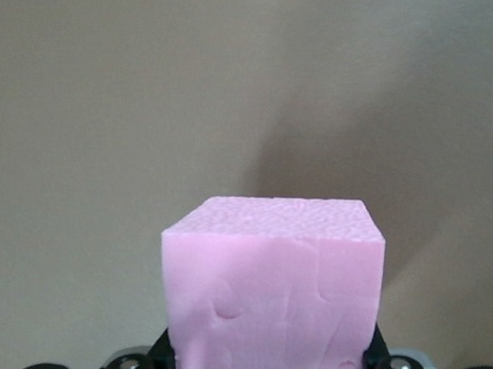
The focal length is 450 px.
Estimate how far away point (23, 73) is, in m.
0.215
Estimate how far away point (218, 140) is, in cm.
21.1
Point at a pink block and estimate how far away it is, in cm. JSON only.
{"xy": [273, 280], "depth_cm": 11.9}
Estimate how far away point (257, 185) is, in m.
0.211
